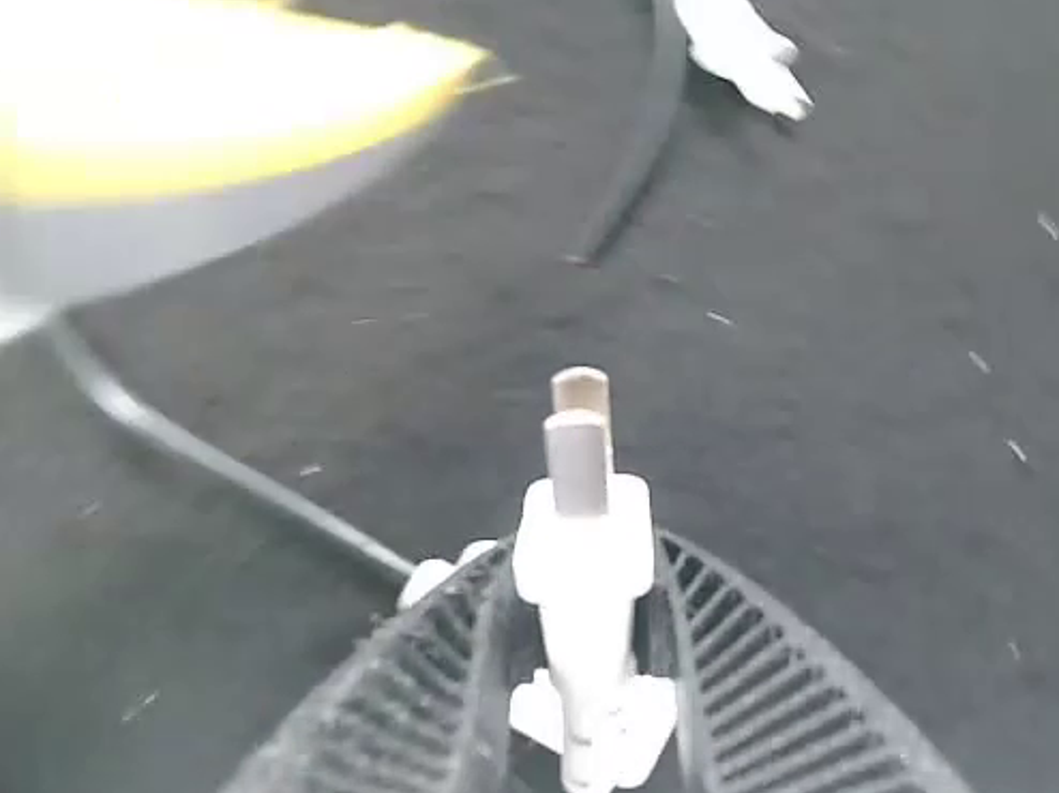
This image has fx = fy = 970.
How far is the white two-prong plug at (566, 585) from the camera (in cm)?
11.3
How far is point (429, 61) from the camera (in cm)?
12.4
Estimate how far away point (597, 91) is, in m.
0.24
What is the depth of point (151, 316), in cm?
20.9
